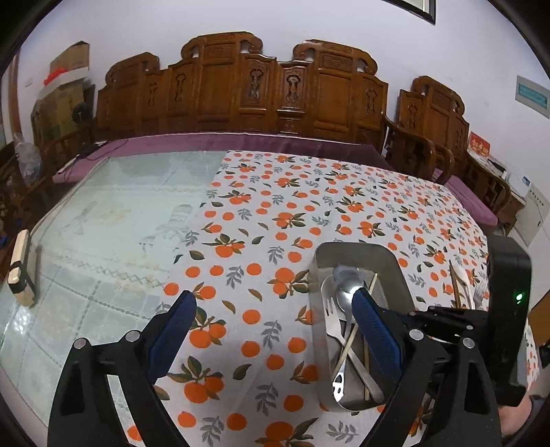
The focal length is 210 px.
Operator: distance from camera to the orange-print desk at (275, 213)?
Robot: 39.8cm
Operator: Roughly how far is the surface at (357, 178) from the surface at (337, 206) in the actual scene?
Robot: 18.1cm
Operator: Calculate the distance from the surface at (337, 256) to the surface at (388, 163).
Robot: 97.9cm
